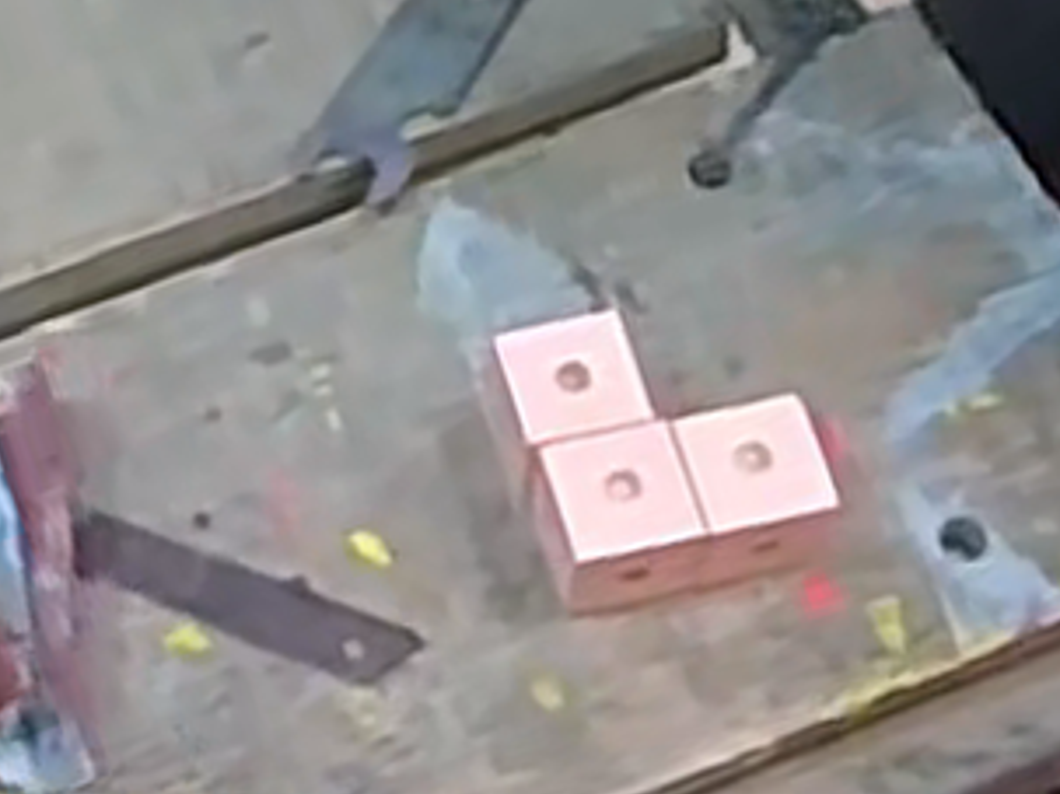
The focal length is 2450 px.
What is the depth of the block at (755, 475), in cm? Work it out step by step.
Edges: (690, 484), (824, 448)
Physical span ≈ 3.2 cm
Apparent span = √((824 − 690)² + (484 − 448)²) = 139 px
Depth = focal length × physical span / apparent span = 2450 × 3.2 / 139 = 56.4 cm
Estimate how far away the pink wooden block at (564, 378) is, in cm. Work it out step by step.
Edges: (506, 394), (639, 365)
Physical span ≈ 3.2 cm
Apparent span = √((639 − 506)² + (394 − 365)²) = 136 px
Depth = focal length × physical span / apparent span = 2450 × 3.2 / 136 = 57.6 cm
